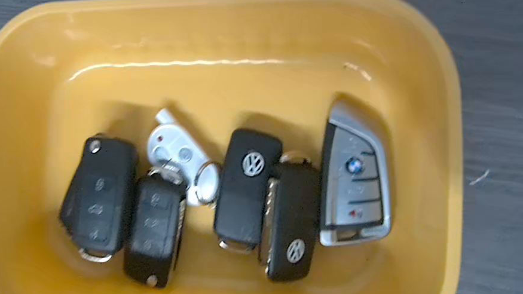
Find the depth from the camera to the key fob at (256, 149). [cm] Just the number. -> 23.6
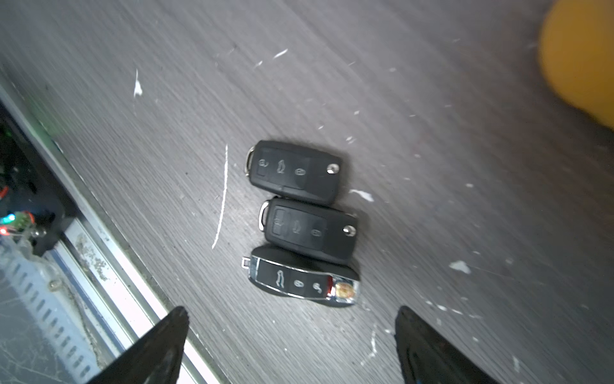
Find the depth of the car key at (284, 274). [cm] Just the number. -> 14.0
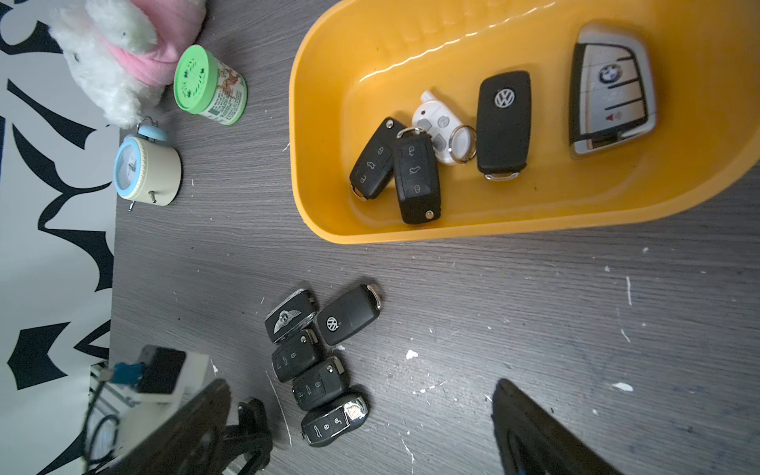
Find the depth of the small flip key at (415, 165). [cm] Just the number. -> 20.3
